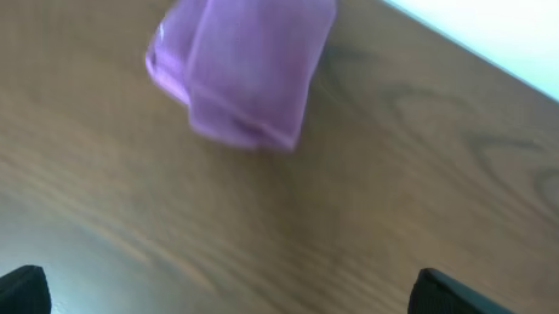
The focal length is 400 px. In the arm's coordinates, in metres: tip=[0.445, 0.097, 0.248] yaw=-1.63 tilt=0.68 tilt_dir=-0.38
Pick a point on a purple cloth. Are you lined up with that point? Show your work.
Purple cloth: at (235, 50)
Spot straight below the gripper: (152, 239)
Offset right in the picture ≈ 0.054 m
Offset up in the picture ≈ 0.149 m
Picture right, in the arm's axes = (cos(yaw), sin(yaw)) = (cos(-1.63), sin(-1.63)) = (-0.059, -0.998)
Picture up, in the arm's axes = (-sin(yaw), cos(yaw)) = (0.998, -0.059)
Move = offset right × picture right + offset up × picture up = 0.054 × (-0.059, -0.998) + 0.149 × (0.998, -0.059) = (0.146, -0.063) m
New position = tip + move = (0.445, 0.097) + (0.146, -0.063) = (0.591, 0.034) m
Distance to move = √(0.146² + (-0.063)²) = 0.159 m
Lined up (within 0.02 m)? 0.159 ≥ 0.02, so no
